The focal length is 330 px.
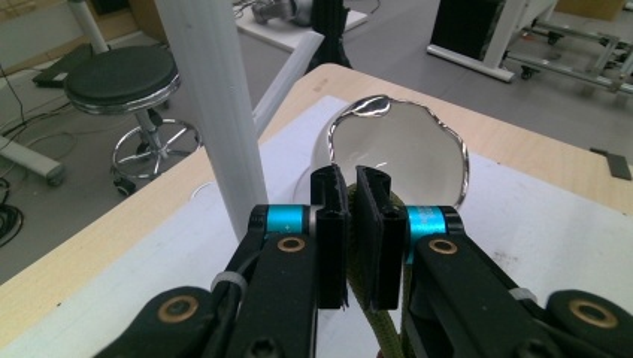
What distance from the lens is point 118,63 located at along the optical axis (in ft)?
3.18

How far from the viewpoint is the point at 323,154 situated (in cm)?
25.7

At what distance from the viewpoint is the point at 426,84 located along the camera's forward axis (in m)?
1.75

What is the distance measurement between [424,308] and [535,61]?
6.972ft

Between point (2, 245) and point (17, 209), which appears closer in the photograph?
point (2, 245)

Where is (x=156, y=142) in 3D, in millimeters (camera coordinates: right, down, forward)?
(-563, -129, 1130)

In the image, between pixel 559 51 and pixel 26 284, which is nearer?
pixel 26 284

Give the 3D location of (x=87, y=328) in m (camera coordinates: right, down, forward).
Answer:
(-0.188, 0.123, 0.264)

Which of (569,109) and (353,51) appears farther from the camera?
(353,51)

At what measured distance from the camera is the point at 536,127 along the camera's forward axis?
58.63 inches

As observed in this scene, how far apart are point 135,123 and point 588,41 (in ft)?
8.85

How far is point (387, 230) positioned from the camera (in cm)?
7.6

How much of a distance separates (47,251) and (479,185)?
129.1 cm

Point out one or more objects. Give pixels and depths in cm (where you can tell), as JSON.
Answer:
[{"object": "white peg stand", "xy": [217, 105], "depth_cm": 10.6}, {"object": "green cord", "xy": [379, 327]}]

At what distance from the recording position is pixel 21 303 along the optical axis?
0.931 feet

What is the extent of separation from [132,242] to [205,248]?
0.08 metres

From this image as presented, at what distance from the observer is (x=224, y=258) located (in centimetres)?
30.6

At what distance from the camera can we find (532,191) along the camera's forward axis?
0.36 metres
